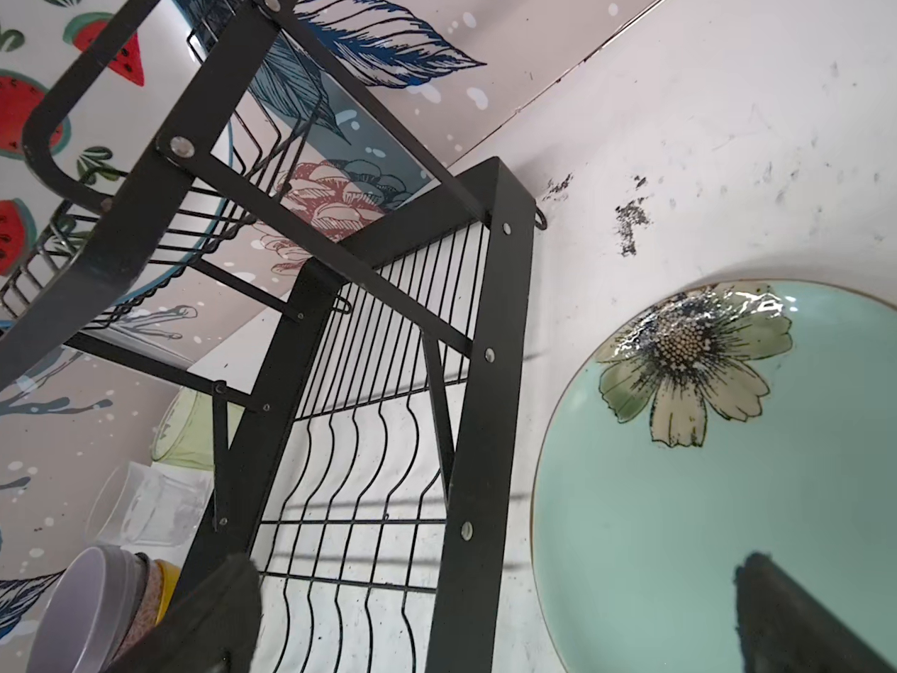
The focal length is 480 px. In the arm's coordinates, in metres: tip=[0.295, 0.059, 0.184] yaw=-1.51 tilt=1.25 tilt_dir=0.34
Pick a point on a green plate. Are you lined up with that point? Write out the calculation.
Green plate: pixel (854, 512)
Going straight down, the gripper lands at: (749, 648)
Offset right in the picture ≈ 0.055 m
Offset up in the picture ≈ 0.040 m
Picture right, in the arm's axes = (cos(yaw), sin(yaw)) = (cos(-1.51), sin(-1.51)) = (0.061, -0.998)
Picture up, in the arm's axes = (-sin(yaw), cos(yaw)) = (0.998, 0.061)
Move = offset right × picture right + offset up × picture up = 0.055 × (0.061, -0.998) + 0.040 × (0.998, 0.061) = (0.043, -0.052) m
Goal = tip + move = (0.295, 0.059) + (0.043, -0.052) = (0.338, 0.007) m
Distance to move = √(0.043² + (-0.052)²) = 0.067 m
Lined up (within 0.02 m)? 0.067 ≥ 0.02, so no
